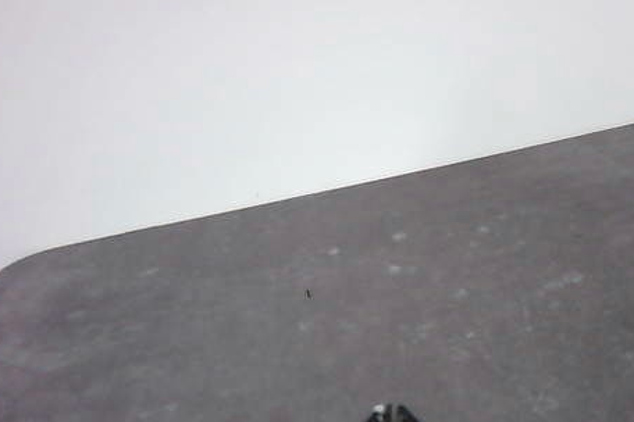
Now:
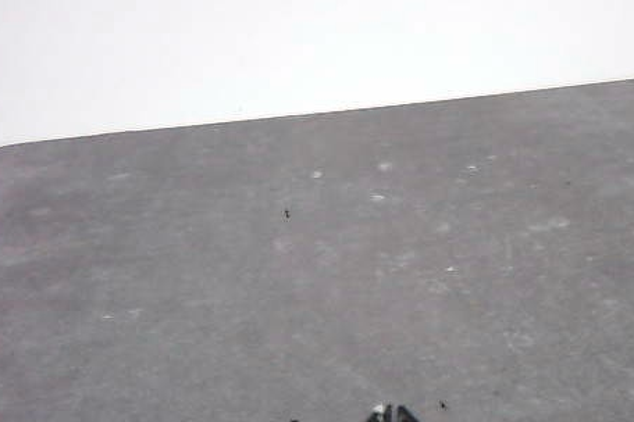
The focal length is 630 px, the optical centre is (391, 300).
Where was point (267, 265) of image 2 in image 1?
[293, 348]
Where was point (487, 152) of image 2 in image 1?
[496, 212]
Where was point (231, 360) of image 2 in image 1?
out of view
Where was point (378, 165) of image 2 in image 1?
[392, 236]
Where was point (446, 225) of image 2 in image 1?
[463, 290]
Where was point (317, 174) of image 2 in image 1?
[335, 251]
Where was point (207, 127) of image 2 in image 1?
[228, 214]
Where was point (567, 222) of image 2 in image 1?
[581, 277]
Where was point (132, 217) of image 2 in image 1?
[163, 311]
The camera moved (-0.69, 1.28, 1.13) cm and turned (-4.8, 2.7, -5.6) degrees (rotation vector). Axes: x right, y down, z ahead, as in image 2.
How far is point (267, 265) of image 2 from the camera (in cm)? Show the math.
Match in image 1: (293, 348)
Lens distortion: small
Corrected for the turn = (293, 348) rotated by (4.8, -2.7, 5.6) degrees = (261, 284)
Shift in y = 284 - 265 = 19 px
Pixels from centre = 284 - 300 = -16 px
Depth = (focal length · move down - pixels from centre · move ahead) / shift = (630 · 1.28 - (-16) · 1.13) / 19 = (806.4 - (-18.08)) / 19 = 824.48 / 19 = 43.4 cm
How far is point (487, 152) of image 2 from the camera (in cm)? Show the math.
Match in image 1: (496, 212)
Lens distortion: small
Corrected for the turn = (496, 212) rotated by (4.8, -2.7, 5.6) degrees = (478, 168)
Shift in y = 168 - 152 = 16 px
Pixels from centre = 168 - 300 = -132 px
Depth = (focal length · move down - pixels from centre · move ahead) / shift = (630 · 1.28 - (-132) · 1.13) / 16 = (806.4 - (-149.16)) / 16 = 955.56 / 16 = 59.7 cm
